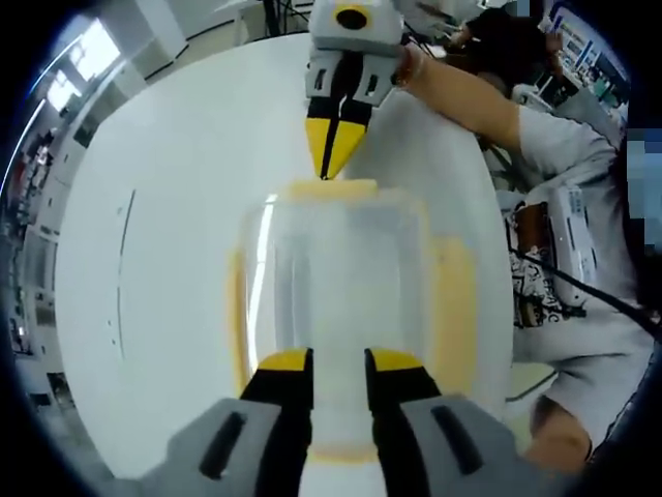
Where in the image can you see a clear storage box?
(336,274)

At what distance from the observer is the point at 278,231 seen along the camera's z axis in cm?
22.5

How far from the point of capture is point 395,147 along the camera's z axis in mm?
246

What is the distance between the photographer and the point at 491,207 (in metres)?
0.225

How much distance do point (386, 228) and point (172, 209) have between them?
28.3cm

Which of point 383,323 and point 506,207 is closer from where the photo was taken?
point 383,323

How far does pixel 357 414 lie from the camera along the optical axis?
0.178 metres

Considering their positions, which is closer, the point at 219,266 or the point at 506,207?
the point at 219,266

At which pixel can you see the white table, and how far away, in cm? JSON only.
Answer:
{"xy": [166, 207], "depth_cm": 24.0}

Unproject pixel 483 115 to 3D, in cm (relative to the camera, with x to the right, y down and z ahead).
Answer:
(21.0, -18.8, 21.5)

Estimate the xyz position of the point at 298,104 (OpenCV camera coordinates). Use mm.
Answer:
(-56, -212, 270)

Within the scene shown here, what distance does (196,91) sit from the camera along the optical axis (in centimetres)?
30.6

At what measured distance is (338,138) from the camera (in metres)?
0.149

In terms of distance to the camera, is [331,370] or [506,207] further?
[506,207]

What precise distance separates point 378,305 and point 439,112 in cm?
29.3

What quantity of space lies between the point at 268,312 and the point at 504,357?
283 mm

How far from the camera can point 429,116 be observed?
0.260m

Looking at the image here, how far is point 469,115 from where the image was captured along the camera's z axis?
0.229m

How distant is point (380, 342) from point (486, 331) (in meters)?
0.128
